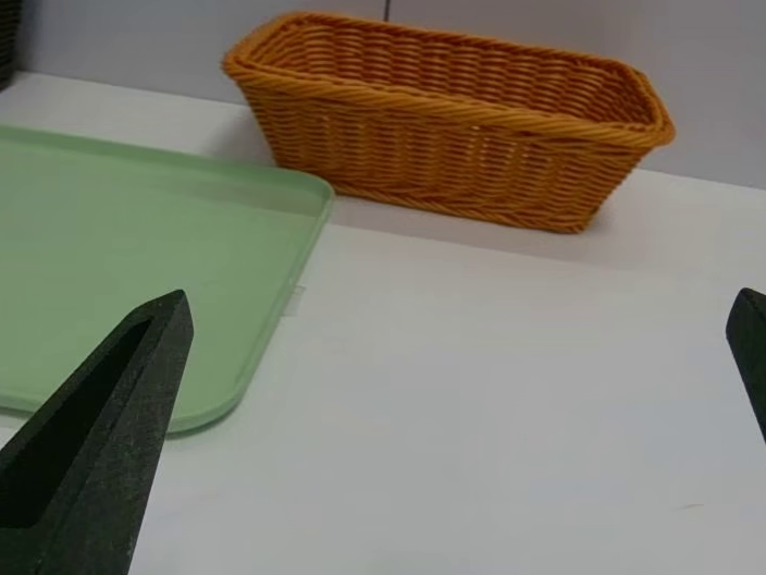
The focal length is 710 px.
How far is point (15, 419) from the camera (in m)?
0.29
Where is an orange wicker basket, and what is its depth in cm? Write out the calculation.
Location: (474, 127)
Edge pixels: (241, 89), (643, 155)
Apparent span = √((643 − 241)² + (155 − 89)²) = 407 px
True span ≈ 25.2 cm
Depth = focal length × true span ÷ apparent span = 710 × 25.2 ÷ 407 = 44.0 cm
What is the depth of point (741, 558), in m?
0.28
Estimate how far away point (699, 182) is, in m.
0.61
